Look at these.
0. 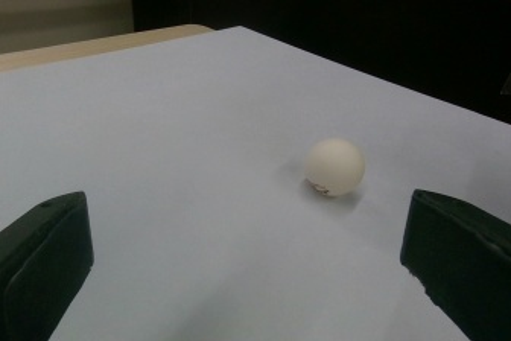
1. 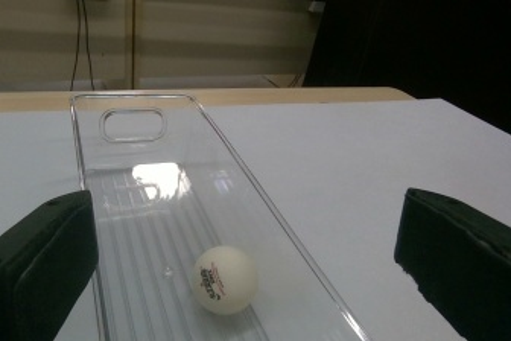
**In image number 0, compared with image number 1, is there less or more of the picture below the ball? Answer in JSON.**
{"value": "more"}

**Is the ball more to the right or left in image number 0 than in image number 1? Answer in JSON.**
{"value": "right"}

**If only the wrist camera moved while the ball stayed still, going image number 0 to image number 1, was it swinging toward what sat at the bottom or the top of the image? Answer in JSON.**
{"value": "the top"}

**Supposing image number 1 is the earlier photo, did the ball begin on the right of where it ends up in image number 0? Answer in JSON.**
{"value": "no"}

